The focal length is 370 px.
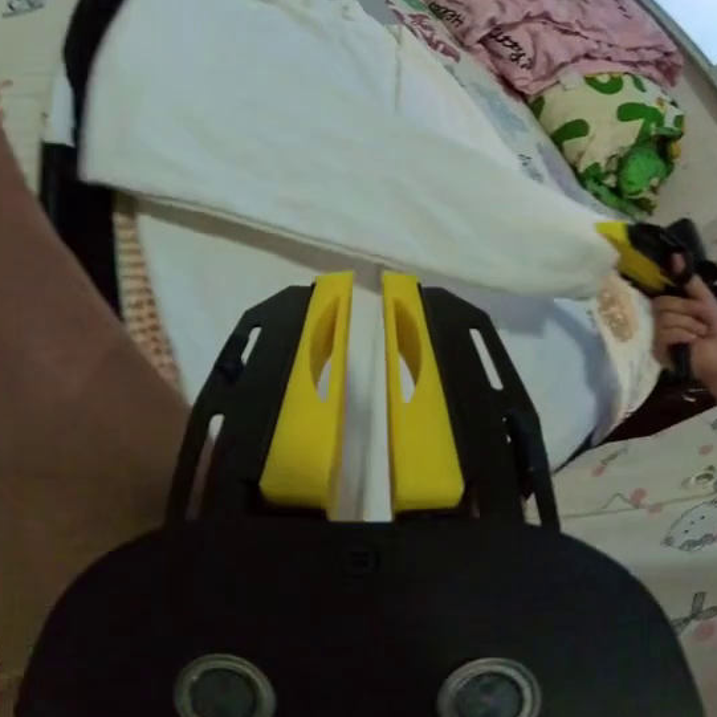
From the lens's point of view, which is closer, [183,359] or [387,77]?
[183,359]

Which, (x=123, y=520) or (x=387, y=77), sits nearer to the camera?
(x=123, y=520)

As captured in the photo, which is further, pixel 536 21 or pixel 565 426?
pixel 536 21

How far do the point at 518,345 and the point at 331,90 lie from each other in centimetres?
45.6

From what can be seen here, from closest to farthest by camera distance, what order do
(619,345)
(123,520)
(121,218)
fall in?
(123,520) < (121,218) < (619,345)

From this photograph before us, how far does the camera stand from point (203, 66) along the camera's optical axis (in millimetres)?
335

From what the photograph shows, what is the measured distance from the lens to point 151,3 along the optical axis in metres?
0.307

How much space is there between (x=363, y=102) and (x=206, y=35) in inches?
10.03

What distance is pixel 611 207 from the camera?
114.2 centimetres

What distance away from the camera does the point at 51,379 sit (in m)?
0.128

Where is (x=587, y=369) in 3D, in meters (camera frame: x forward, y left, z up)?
(0.599, -0.407, -0.036)

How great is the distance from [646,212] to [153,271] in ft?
6.537

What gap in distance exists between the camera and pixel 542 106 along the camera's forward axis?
0.952 metres

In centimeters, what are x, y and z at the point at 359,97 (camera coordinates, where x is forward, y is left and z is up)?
(46.7, -0.1, 38.8)

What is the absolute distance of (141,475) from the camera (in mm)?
150

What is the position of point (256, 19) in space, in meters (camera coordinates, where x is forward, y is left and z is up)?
(0.398, 0.166, 0.507)

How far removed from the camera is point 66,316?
0.472 ft

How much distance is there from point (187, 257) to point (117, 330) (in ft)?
0.470

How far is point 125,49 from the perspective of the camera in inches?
10.98

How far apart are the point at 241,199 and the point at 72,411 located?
262 millimetres

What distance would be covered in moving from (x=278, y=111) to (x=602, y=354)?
2.322 ft

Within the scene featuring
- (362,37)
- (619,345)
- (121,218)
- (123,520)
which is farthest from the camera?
(619,345)

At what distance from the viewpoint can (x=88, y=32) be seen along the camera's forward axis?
256 millimetres
